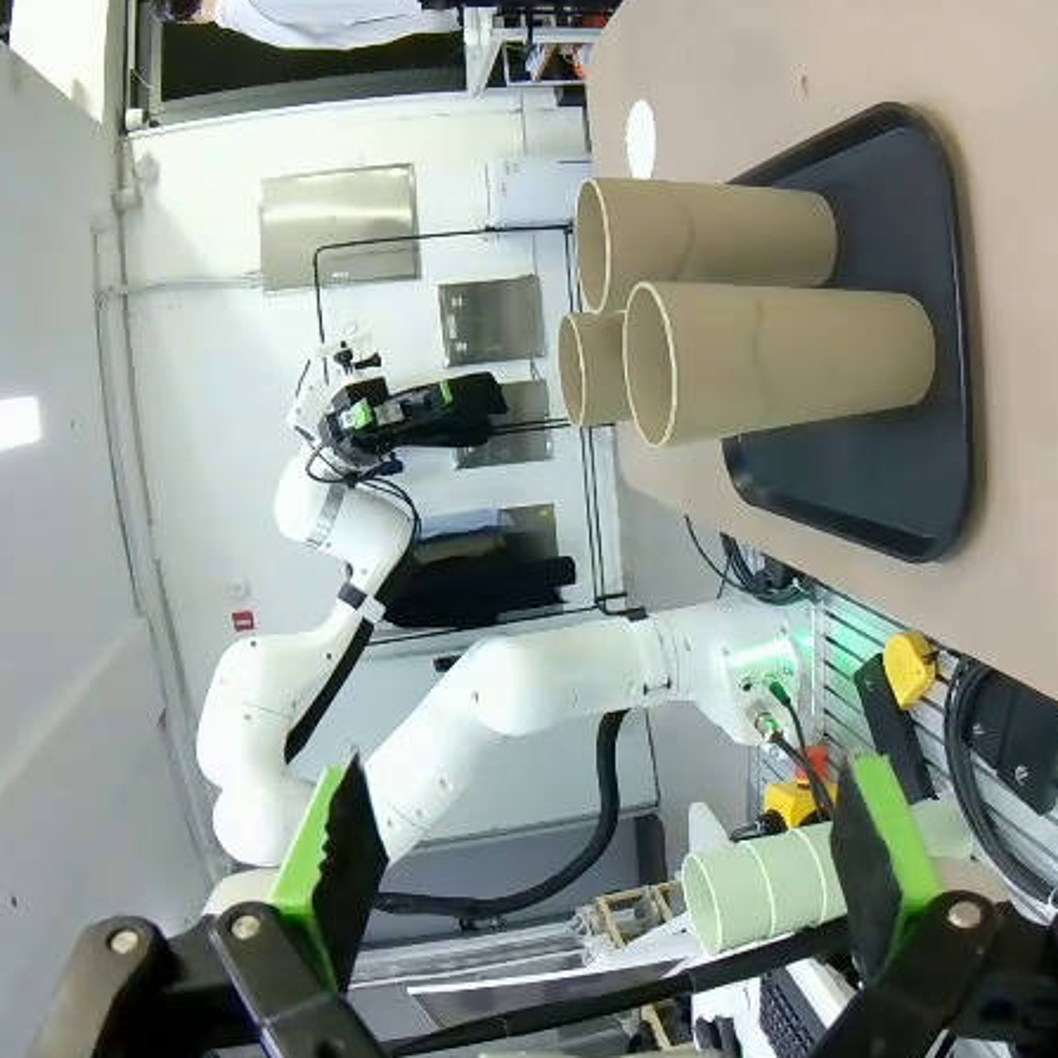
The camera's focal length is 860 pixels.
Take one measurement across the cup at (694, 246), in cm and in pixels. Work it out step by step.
Actual span ≈ 16.9 cm
Opposite edges: (578, 246), (836, 246)
Span in pixels = 836 - 578 = 258 px
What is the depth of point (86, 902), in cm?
263.4
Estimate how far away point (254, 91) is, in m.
3.970
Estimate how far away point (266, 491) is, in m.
4.105
